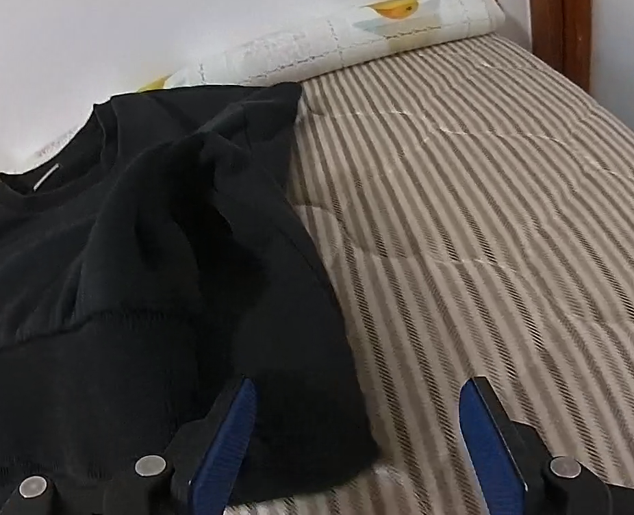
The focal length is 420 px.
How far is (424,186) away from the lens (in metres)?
0.219

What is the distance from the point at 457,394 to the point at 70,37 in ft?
1.387

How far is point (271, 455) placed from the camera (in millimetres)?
134

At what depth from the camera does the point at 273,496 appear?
0.434 feet

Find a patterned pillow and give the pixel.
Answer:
(350, 29)

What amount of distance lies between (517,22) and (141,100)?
374mm

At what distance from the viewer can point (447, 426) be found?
5.39 inches

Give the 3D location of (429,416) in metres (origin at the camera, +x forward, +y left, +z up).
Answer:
(0.142, -0.041, -0.058)

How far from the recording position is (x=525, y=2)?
337mm

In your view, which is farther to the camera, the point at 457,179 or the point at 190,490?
the point at 457,179

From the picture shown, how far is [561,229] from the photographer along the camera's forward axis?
17.8 centimetres

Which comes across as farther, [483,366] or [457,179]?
[457,179]

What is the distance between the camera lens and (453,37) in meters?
0.325

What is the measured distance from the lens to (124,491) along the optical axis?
64 millimetres

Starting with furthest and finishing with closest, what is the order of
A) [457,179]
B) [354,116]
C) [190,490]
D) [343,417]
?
[354,116] > [457,179] > [343,417] > [190,490]

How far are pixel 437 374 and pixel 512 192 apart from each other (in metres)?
0.109

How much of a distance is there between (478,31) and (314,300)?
30.9cm

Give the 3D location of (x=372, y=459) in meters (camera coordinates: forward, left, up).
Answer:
(0.136, -0.019, -0.072)
